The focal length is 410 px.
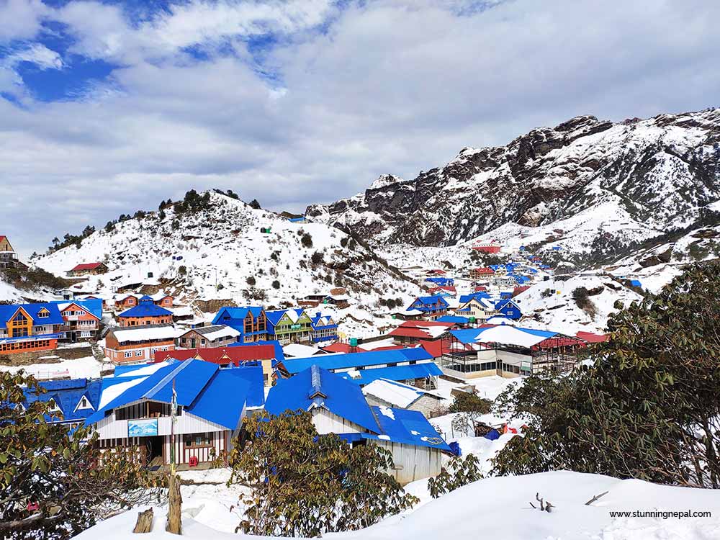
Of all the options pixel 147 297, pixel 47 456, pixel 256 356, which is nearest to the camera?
pixel 47 456

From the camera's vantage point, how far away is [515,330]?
4256 cm

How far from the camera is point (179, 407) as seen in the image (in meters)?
20.4

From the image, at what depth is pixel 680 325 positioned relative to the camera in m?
9.34

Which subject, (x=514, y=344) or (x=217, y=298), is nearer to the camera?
(x=514, y=344)

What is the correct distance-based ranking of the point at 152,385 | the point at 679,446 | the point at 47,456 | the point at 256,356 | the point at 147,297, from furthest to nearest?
1. the point at 147,297
2. the point at 256,356
3. the point at 152,385
4. the point at 679,446
5. the point at 47,456

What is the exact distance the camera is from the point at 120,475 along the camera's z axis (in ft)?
28.8

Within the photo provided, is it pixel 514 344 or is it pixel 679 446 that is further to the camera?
pixel 514 344

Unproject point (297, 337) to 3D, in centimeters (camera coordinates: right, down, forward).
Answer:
(-921, 984, 5962)

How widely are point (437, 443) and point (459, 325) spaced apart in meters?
43.6

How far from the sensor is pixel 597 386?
10750mm

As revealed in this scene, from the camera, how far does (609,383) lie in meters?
10.6

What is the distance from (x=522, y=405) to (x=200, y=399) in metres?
17.4

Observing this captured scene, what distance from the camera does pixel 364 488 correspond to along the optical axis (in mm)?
10938

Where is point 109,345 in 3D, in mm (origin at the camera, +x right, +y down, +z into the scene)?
(-28173, 8472, 45938)

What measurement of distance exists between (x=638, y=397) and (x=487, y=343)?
33.0 metres

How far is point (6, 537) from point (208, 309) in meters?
67.0

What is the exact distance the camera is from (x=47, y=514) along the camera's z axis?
25.3 ft

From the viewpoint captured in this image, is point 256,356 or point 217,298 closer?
point 256,356

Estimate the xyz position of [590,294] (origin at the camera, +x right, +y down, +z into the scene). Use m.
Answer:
(39.95, 4.18, 70.62)

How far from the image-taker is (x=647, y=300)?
35.8 ft

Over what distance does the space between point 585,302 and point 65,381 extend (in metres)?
70.9

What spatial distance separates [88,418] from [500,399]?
82.0 ft
